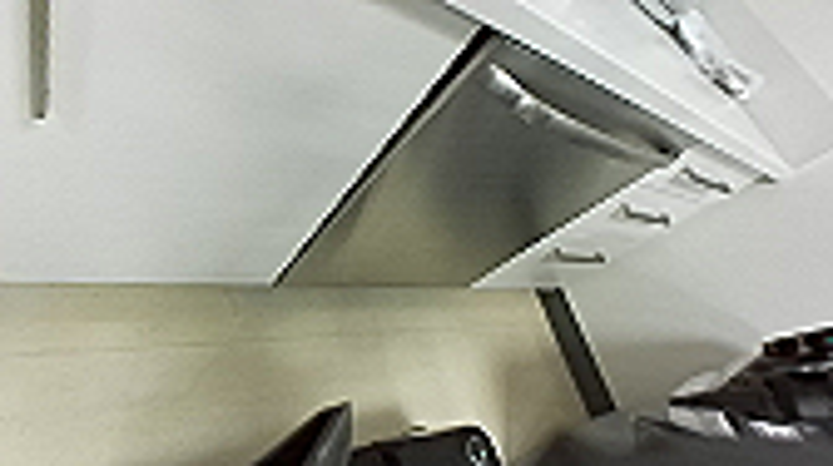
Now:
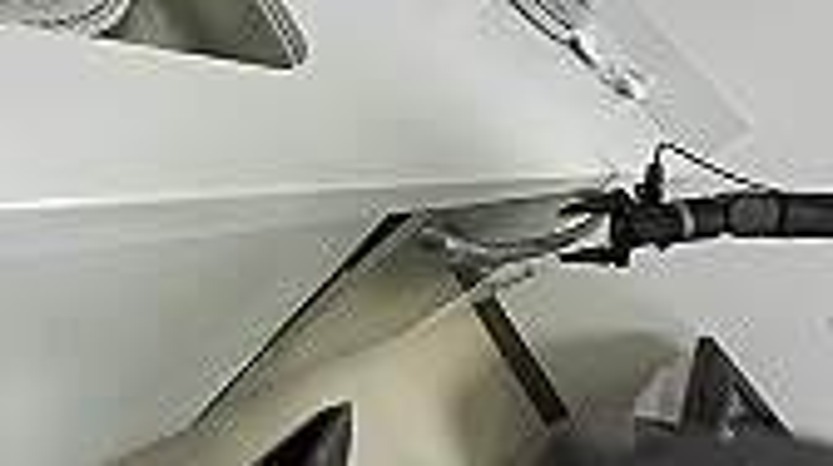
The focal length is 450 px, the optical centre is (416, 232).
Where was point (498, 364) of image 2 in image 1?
[552, 352]
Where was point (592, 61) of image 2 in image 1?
[691, 49]
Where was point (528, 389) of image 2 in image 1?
[577, 380]
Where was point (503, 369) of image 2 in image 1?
[556, 358]
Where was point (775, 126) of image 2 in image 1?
out of view
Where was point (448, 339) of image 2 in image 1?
[507, 314]
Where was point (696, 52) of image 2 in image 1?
[809, 55]
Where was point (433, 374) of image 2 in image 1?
[486, 337]
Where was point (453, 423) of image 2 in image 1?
[497, 385]
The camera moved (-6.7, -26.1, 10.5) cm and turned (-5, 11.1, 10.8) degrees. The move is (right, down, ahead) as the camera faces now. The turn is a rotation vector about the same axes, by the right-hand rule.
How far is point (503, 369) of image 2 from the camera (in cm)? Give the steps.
In image 1: (556, 358)
Lens distortion: small
Corrected for the turn = (556, 358) rotated by (5, -11.1, -10.8) degrees = (480, 294)
Shift in y = 294 - 369 = -75 px
Pixels from centre = 294 - 232 = 62 px
Depth = (focal length × move down - pixels from centre × move ahead) / shift = (450 × (-26.1) - 62 × 10.5) / (-75) = (-11745 - 651) / (-75) = -12396 / (-75) = 165.3 cm
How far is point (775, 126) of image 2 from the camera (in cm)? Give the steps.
In image 1: out of view, so can't triangulate
Estimated depth ≈ 113.7 cm
